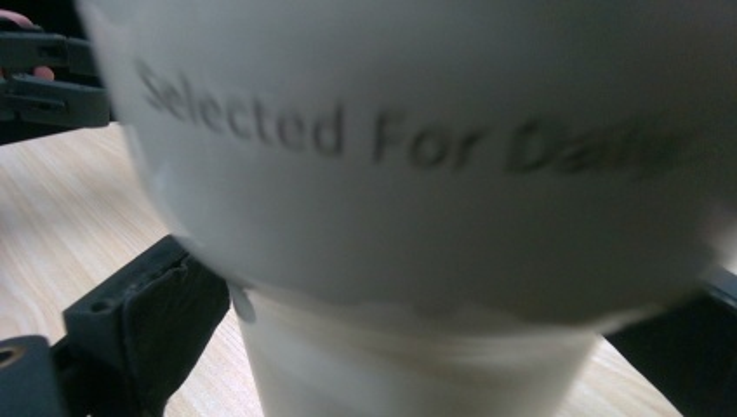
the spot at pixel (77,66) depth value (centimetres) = 27.0
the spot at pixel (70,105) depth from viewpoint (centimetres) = 20.8
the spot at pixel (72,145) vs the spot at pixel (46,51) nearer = spot at pixel (46,51)
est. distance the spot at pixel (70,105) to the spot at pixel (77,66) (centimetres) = 8.9
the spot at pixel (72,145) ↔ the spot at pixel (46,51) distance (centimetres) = 26.9
